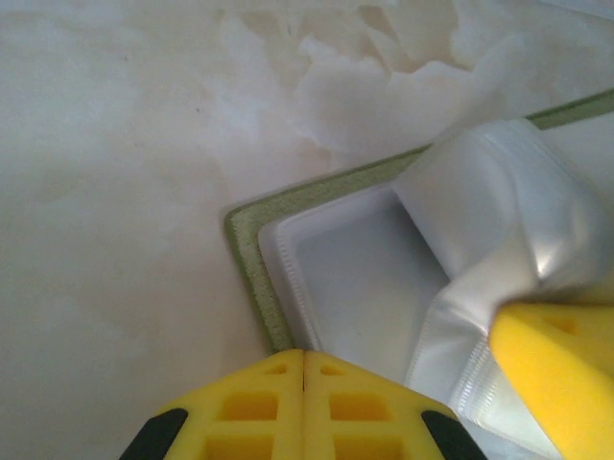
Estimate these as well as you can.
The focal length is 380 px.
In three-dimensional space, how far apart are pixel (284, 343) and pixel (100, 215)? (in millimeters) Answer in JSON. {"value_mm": 54}
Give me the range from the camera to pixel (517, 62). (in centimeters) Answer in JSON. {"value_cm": 13.7}
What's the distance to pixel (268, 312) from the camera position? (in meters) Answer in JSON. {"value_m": 0.097}
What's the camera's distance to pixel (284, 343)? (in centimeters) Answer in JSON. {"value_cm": 9.8}
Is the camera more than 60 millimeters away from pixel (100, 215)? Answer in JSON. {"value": true}
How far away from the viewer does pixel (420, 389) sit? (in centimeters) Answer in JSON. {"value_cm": 11.0}
